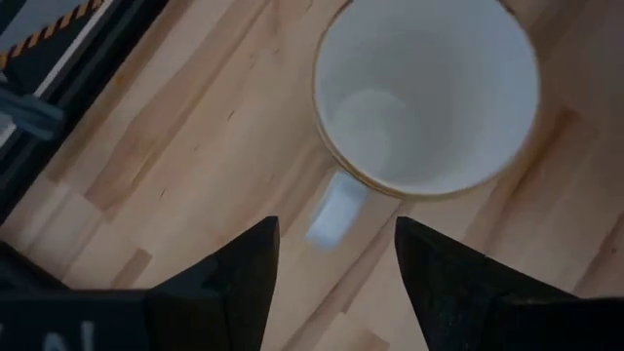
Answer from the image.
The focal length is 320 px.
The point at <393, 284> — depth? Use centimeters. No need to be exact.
24 cm

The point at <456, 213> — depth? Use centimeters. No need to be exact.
24 cm

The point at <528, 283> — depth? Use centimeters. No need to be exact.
6 cm

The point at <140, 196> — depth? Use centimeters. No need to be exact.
24 cm

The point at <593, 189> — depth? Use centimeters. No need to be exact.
24 cm

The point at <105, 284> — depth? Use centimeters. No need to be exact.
23 cm

